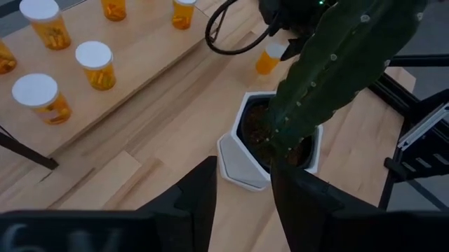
Q: Check the wrist cam and decide if the hand goes up or down to aim at the cactus seen at (367, 27). Answer in a sentence.
A: It's up.
Q: The white cap seen at (35, 87): nearer than 49 cm to the end effector's fingertips?
A: Yep.
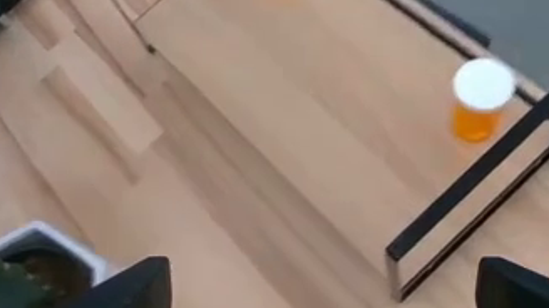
Q: The white cap seen at (486, 82): nearer than 24 cm to the end effector's fingertips?
A: Nope.
